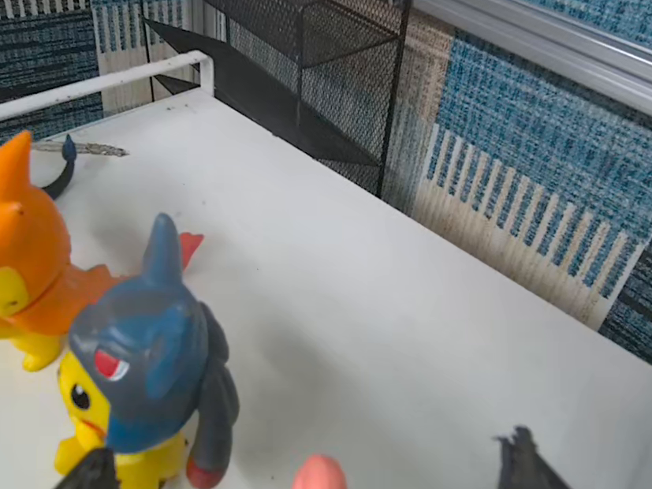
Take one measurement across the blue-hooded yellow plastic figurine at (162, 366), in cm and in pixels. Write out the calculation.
Actual size ~ 3.9 cm
Opposite edges: (61, 362), (228, 370)
Apparent size = sqrt((228 - 61)**2 + (370 - 362)**2) = 167 px
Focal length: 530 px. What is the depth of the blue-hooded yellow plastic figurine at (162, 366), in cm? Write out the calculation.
Depth = focal length * actual size / apparent size = 530 * 3.9 / 167 = 12.4 cm
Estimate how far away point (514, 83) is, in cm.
46.5
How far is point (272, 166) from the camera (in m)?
0.285
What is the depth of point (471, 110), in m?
0.508
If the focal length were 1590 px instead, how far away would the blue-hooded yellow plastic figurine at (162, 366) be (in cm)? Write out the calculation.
Depth = focal length * actual size / apparent size = 1590 * 3.9 / 167 = 37.1 cm
